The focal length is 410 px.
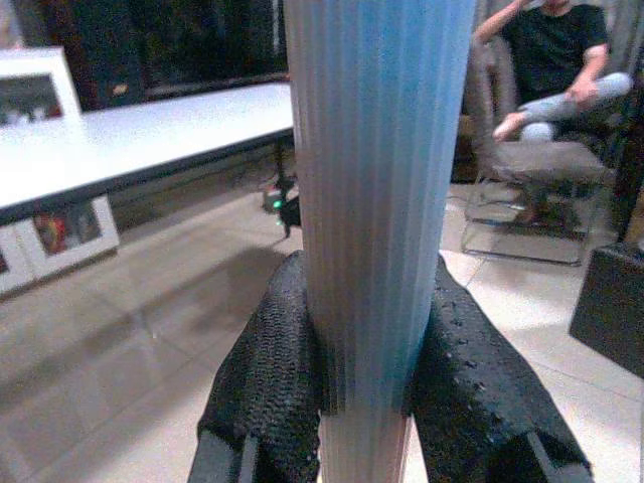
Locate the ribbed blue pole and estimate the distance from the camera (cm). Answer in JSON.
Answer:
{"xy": [377, 202], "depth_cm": 5.5}

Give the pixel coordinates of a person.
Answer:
(557, 70)

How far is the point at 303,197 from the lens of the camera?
6.2cm

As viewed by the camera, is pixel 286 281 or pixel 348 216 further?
pixel 286 281

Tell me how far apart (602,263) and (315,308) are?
128.4 centimetres

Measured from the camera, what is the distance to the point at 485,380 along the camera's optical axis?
58mm

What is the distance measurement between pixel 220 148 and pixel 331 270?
792 millimetres

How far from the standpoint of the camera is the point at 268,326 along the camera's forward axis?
69mm

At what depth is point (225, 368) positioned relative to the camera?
65 mm

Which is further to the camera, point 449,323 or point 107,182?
point 107,182

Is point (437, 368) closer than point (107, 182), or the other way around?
point (437, 368)

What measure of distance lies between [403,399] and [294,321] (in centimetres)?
2.5

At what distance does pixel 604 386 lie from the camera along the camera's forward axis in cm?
105.2

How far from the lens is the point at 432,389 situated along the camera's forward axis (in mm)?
66

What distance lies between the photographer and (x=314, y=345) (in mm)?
72

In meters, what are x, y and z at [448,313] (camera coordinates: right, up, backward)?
(0.022, -0.013, -0.071)

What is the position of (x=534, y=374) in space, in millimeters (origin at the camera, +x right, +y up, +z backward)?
(32, -21, -62)

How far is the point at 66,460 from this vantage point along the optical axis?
3.099 ft
